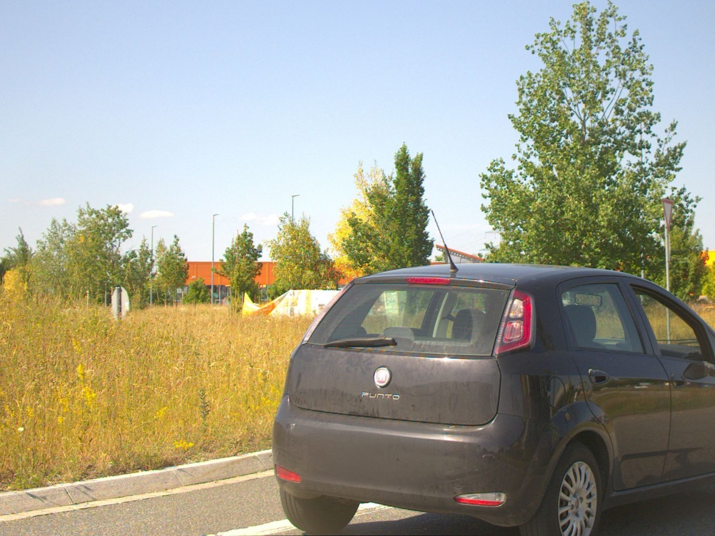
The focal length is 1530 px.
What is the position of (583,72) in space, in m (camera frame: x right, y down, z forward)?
(7.55, -6.48, 51.13)

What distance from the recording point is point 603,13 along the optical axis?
50.1m

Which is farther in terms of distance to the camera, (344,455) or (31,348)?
(31,348)

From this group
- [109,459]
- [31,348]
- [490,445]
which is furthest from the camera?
[31,348]

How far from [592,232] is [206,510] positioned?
39.8 m

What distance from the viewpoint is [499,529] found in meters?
6.87

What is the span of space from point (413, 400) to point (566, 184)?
45.4 m

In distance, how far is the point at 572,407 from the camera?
7.36m

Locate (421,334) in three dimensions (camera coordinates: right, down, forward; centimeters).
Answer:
(37, 38, 880)

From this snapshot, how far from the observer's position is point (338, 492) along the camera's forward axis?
7.12m

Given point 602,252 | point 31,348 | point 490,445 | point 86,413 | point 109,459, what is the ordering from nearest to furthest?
point 490,445
point 109,459
point 86,413
point 31,348
point 602,252

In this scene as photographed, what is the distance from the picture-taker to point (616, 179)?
1875 inches

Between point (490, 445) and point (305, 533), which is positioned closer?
point (490, 445)

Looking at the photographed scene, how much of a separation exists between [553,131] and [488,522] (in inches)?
1747

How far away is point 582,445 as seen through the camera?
7414 mm

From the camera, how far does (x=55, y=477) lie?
31.9 feet

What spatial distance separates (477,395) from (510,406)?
165 mm

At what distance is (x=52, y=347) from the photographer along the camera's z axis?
46.5 feet

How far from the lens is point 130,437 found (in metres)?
10.4

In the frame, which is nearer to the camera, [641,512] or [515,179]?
[641,512]

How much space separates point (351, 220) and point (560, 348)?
66.9 metres

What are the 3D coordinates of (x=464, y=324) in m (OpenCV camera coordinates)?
(0.50, 0.26, 7.16)

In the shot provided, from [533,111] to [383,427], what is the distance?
4365cm
